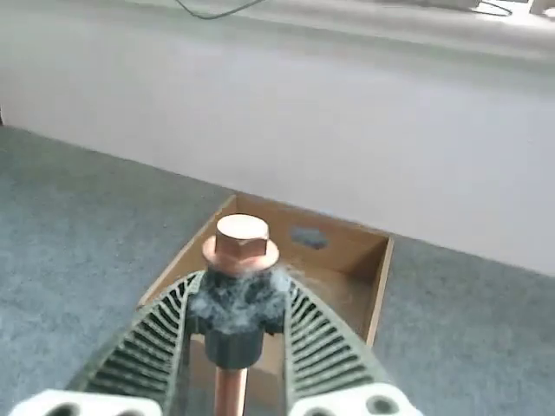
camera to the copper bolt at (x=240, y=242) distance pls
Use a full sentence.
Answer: The copper bolt at (x=240, y=242) has a depth from the camera of 0.108 metres.
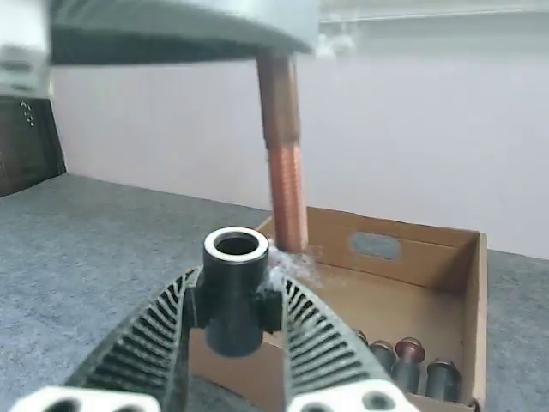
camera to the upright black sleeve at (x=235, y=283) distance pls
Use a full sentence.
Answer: The upright black sleeve at (x=235, y=283) has a depth from the camera of 0.111 metres.
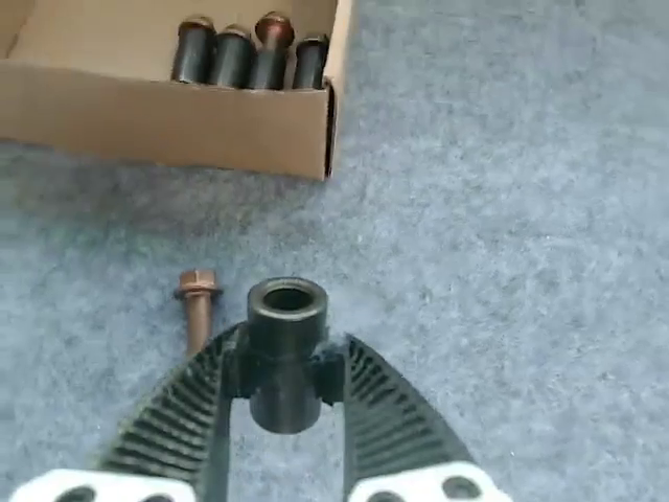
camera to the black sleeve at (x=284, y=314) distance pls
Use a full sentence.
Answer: The black sleeve at (x=284, y=314) has a depth from the camera of 0.108 metres.
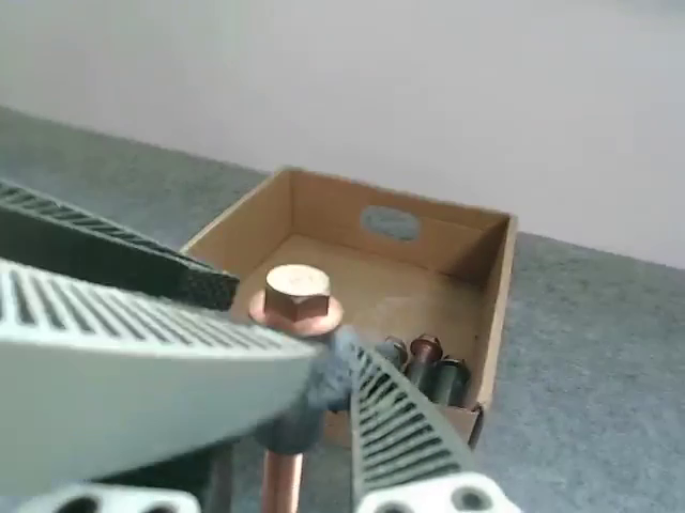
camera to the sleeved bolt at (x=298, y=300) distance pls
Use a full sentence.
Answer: The sleeved bolt at (x=298, y=300) has a depth from the camera of 0.109 metres.
